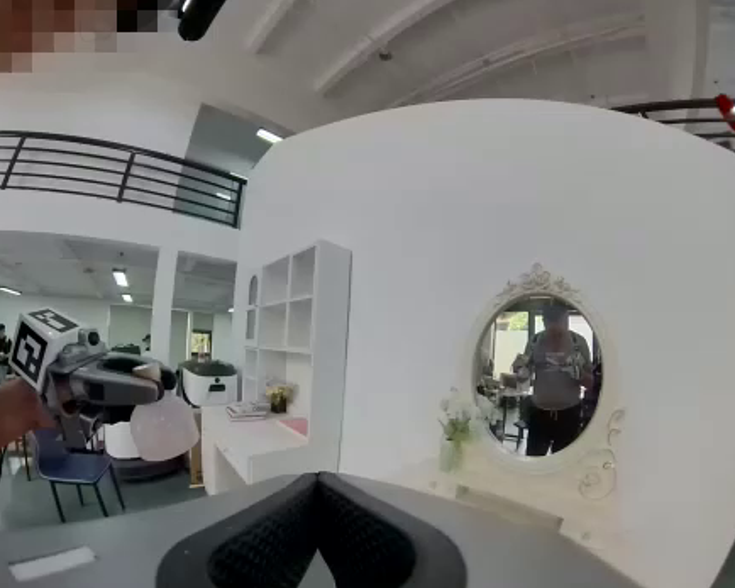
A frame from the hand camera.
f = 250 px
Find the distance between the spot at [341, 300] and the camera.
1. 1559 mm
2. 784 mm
1.
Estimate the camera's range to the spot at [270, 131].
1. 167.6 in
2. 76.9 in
1.
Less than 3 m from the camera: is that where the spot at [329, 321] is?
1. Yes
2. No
1.
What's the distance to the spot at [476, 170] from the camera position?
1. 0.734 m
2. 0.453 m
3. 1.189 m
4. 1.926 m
3.
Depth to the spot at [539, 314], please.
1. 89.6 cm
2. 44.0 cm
1.
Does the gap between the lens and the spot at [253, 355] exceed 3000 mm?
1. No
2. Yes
1.
